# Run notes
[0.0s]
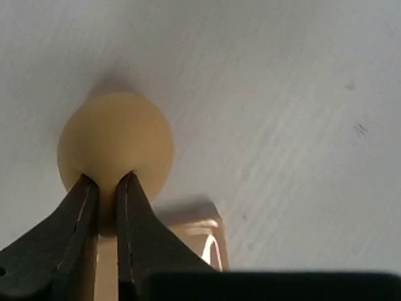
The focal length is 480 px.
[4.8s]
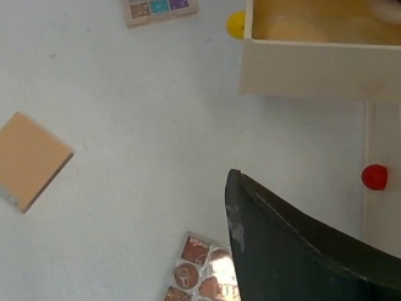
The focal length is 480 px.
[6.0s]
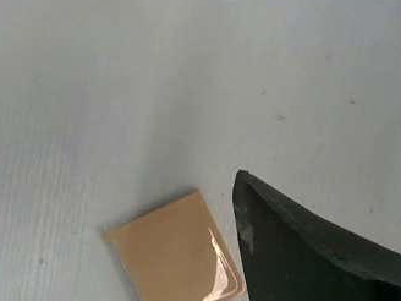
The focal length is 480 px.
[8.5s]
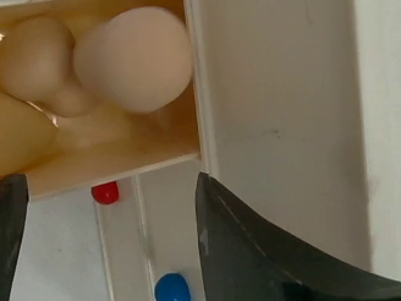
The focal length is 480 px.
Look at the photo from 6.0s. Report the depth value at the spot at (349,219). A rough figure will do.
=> Looks like 31 cm.
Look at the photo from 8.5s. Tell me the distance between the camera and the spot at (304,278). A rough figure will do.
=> That's 8 cm.
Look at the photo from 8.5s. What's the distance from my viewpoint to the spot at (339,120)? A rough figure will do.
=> It's about 14 cm away.
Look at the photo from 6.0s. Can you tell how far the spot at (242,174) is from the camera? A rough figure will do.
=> The depth is 16 cm.
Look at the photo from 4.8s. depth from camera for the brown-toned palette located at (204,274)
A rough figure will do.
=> 38 cm.
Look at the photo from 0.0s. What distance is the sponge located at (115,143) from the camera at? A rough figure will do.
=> Around 14 cm.
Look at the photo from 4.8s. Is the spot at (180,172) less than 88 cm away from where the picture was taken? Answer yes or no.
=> Yes
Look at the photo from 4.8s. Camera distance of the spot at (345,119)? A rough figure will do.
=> It's 43 cm away.
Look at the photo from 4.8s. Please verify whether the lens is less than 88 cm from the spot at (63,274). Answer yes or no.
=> Yes
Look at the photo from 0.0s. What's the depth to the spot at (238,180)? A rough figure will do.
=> Roughly 20 cm from the viewpoint.
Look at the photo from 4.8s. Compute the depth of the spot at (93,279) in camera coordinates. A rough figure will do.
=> It's about 38 cm away.
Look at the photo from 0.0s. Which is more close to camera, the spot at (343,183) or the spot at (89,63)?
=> Closer: the spot at (89,63)
